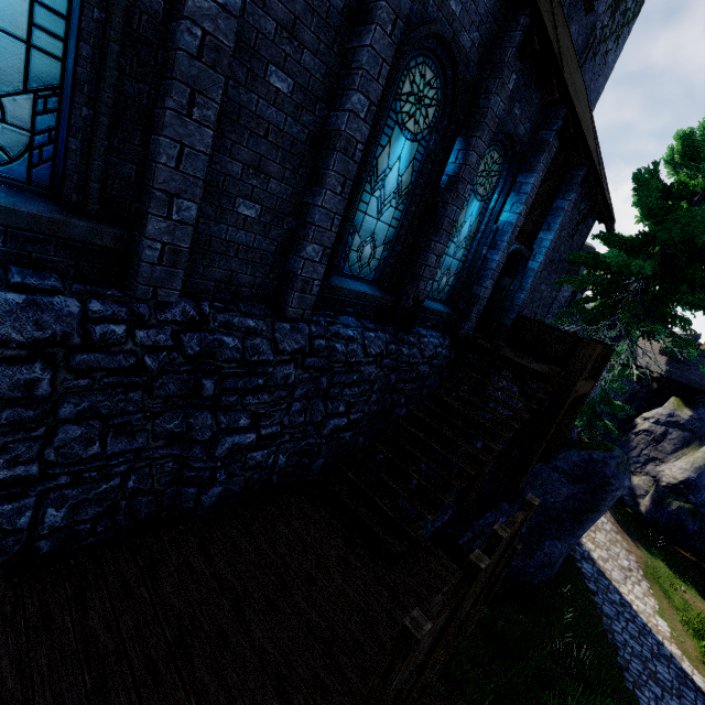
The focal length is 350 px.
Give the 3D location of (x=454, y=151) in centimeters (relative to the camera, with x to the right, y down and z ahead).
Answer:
(196, -386, 677)

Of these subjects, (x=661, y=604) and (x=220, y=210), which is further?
(x=661, y=604)

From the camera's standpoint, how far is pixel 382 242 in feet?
21.9

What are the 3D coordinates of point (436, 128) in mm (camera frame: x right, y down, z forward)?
(1516, -4032, 6340)

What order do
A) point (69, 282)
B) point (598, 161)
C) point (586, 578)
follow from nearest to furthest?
point (69, 282)
point (598, 161)
point (586, 578)

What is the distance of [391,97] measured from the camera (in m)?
5.34

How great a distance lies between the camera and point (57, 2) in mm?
2881

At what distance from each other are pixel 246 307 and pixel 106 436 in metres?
2.26

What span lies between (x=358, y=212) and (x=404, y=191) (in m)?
1.17

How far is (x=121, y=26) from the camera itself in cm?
306

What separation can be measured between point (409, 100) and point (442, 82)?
33.8 inches

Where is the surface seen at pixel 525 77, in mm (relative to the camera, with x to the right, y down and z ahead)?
(3622, -5738, 7359)

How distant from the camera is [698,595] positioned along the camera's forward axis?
646 inches

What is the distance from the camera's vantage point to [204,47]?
3238 mm

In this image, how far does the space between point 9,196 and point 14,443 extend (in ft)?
7.35

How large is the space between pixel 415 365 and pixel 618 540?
58.0 ft

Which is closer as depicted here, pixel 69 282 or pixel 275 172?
pixel 69 282

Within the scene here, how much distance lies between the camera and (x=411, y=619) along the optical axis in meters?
2.12

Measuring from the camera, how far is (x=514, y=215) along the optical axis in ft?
29.1

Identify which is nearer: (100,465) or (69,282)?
(69,282)

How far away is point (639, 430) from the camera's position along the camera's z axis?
24.6 meters

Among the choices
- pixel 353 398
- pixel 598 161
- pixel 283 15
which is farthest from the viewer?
pixel 598 161

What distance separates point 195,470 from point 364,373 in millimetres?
3287
